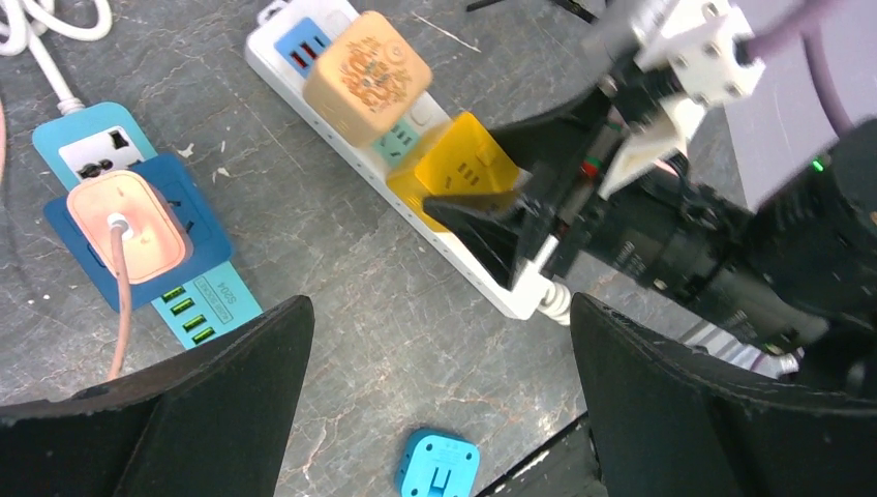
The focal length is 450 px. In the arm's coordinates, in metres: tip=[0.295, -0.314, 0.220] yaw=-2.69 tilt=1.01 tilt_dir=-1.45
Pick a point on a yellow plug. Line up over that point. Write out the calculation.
Yellow plug: pixel (458, 165)
Where the gripper would land: (316, 286)
Offset right in the picture ~ 0.072 m
Offset up in the picture ~ 0.079 m
Picture right, in the arm's axes = (cos(yaw), sin(yaw)) = (cos(-2.69), sin(-2.69)) = (-0.900, -0.436)
Picture up, in the arm's axes = (-sin(yaw), cos(yaw)) = (0.436, -0.900)
Move = offset right * picture right + offset up * picture up = 0.072 * (-0.900, -0.436) + 0.079 * (0.436, -0.900) = (-0.030, -0.102) m
New position = tip + move = (0.295, -0.314) + (-0.030, -0.102) = (0.265, -0.416) m
Length of the move = sqrt((-0.030)**2 + (-0.102)**2) = 0.106 m
Lined up to begin with (within 0.02 m)? 0.106 >= 0.02, so no
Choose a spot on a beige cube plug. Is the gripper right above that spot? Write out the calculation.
Beige cube plug: pixel (369, 78)
Where the gripper would land: (316, 286)
Offset right in the picture ~ 0.011 m
Offset up in the picture ~ 0.124 m
Picture right, in the arm's axes = (cos(yaw), sin(yaw)) = (cos(-2.69), sin(-2.69)) = (-0.900, -0.436)
Picture up, in the arm's axes = (-sin(yaw), cos(yaw)) = (0.436, -0.900)
Move = offset right * picture right + offset up * picture up = 0.011 * (-0.900, -0.436) + 0.124 * (0.436, -0.900) = (0.044, -0.116) m
New position = tip + move = (0.295, -0.314) + (0.044, -0.116) = (0.339, -0.430) m
Length of the move = sqrt(0.044**2 + (-0.116)**2) = 0.124 m
Lined up (within 0.02 m)? 0.124 >= 0.02, so no
